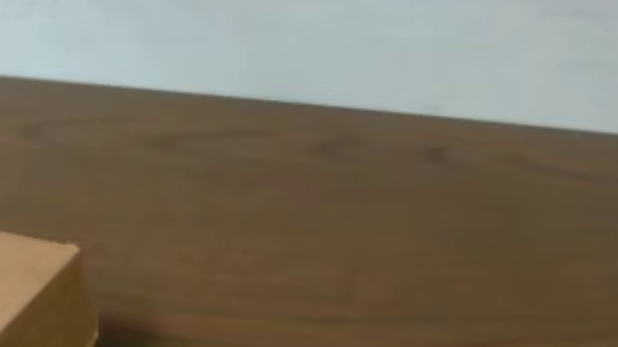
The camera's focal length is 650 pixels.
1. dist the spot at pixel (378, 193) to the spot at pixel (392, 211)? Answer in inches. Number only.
1.0
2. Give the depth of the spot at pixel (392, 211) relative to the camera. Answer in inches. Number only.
18.5
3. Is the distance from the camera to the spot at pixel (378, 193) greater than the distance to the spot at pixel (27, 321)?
yes
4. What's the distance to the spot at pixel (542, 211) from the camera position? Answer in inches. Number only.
19.2
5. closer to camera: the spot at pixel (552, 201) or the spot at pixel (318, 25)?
spot at pixel (552, 201)
